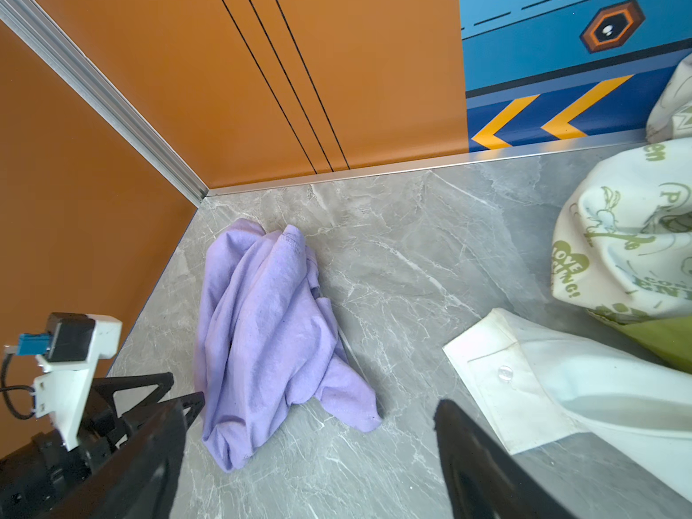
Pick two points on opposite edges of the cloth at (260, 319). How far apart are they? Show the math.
Real size ~ 24.5 cm
Edge pixels: (233, 223), (287, 412)
Apparent size = sqrt((287 - 233)**2 + (412 - 223)**2) = 197 px
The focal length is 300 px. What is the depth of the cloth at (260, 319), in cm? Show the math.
Distance from the camera = focal length * real size / apparent size = 300 * 24.5 / 197 = 37.3 cm
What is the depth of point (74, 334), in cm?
22.9
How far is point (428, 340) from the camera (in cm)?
33.0
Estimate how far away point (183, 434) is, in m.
0.094
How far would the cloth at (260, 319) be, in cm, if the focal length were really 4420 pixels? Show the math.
Distance from the camera = focal length * real size / apparent size = 4420 * 24.5 / 197 = 549.7 cm
